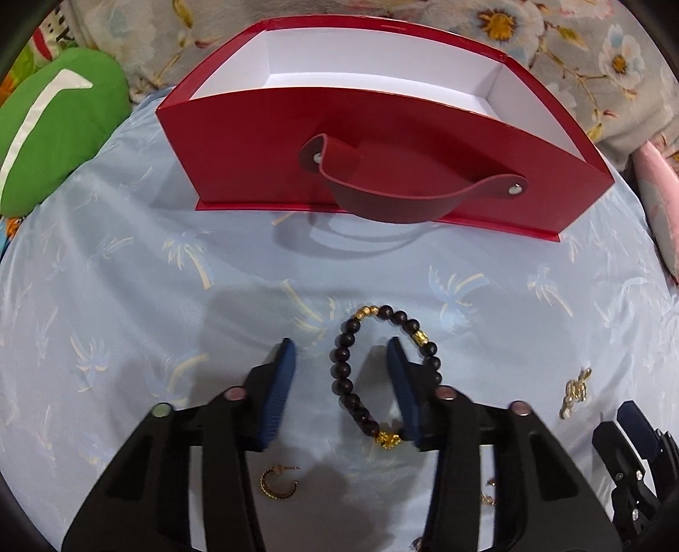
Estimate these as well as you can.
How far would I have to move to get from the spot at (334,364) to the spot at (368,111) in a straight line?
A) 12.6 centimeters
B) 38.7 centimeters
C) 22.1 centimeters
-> A
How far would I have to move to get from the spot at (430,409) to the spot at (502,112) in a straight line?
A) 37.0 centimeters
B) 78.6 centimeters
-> A
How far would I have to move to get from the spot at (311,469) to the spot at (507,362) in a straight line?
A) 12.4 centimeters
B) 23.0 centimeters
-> A
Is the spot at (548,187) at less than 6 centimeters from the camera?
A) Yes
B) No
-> B
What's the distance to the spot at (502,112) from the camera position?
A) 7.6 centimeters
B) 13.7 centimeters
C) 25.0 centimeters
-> C
